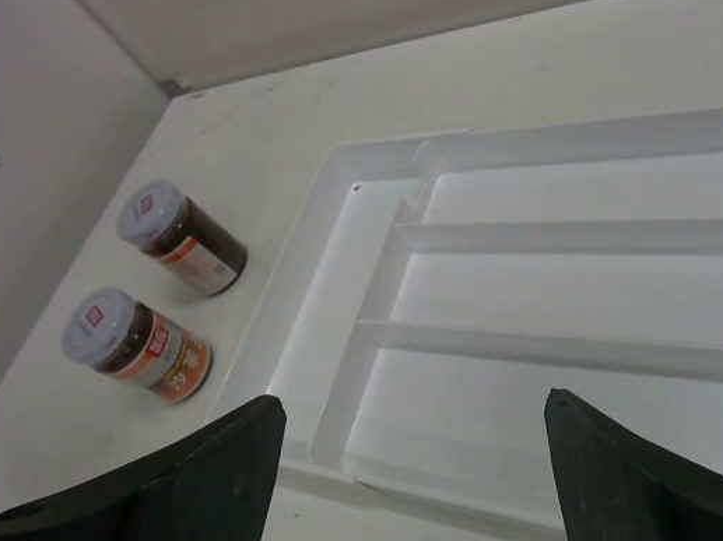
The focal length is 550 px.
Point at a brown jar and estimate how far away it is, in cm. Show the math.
Pixel: (160, 220)
Endpoints: (164, 265), (202, 211)
Size in pixels = √((202 - 164)² + (265 - 211)²) = 66 px
Actual size ≈ 5.6 cm
Depth = focal length × actual size / size in pixels = 550 × 5.6 / 66 = 46.7 cm
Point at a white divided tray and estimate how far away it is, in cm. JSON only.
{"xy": [630, 264], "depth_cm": 34.6}
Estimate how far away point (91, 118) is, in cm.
73.9
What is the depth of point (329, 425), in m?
0.356
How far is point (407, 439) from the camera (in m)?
0.352
